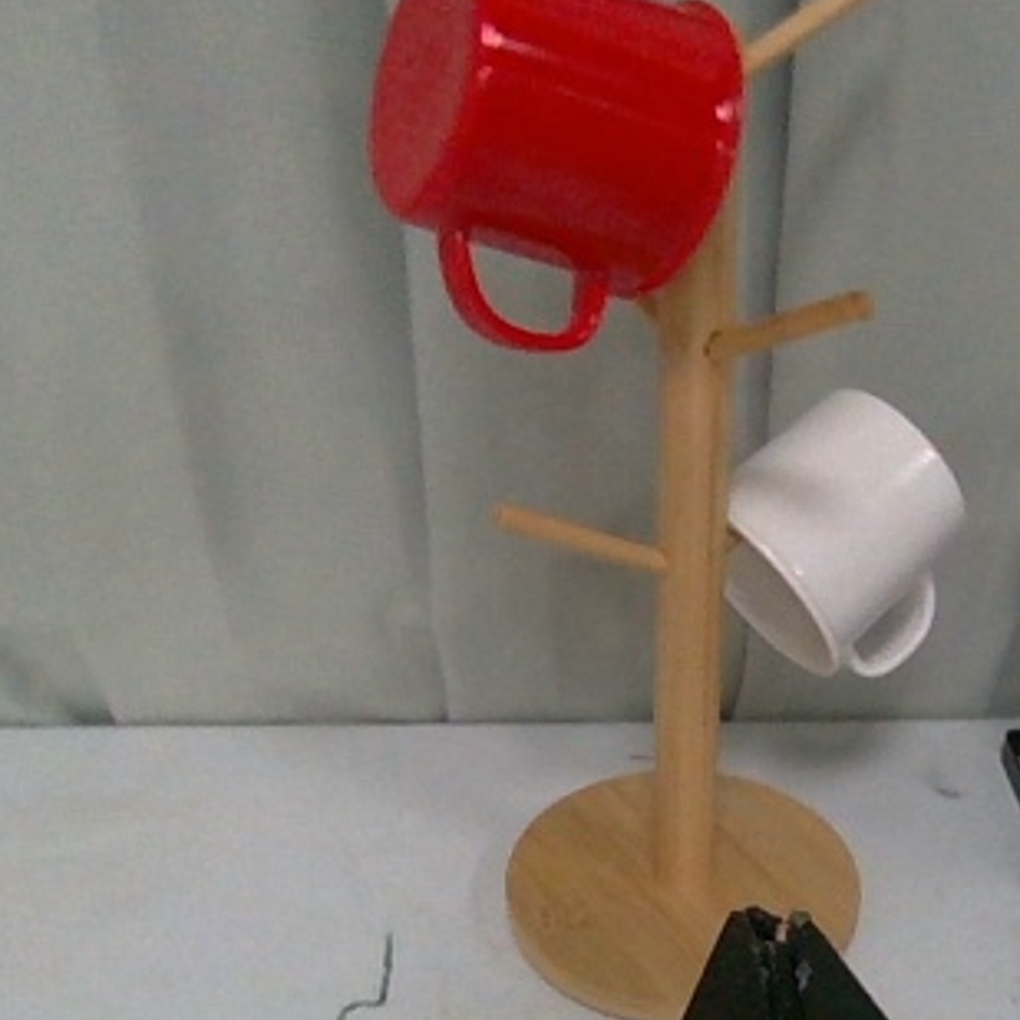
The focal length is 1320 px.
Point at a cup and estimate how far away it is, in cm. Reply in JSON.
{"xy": [552, 120], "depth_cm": 29.1}
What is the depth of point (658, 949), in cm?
44.4
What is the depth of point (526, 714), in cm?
57.4
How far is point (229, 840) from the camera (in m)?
0.51
